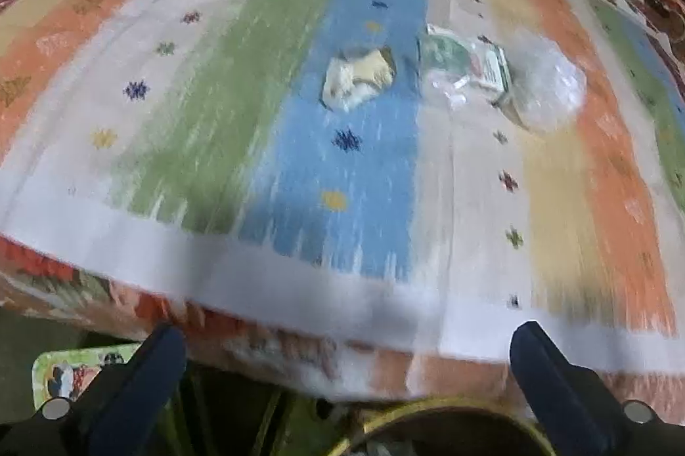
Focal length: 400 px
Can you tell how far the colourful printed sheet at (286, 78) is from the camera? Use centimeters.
Estimated at 34.4 centimeters.

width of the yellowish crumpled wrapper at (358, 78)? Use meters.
0.042 meters, roughly.

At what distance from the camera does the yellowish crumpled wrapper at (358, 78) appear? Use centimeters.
Roughly 31.9 centimeters from the viewpoint.

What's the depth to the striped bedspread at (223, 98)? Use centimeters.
It's about 31.8 centimeters away.

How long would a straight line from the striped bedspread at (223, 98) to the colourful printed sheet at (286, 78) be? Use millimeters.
My estimate is 61 millimeters.

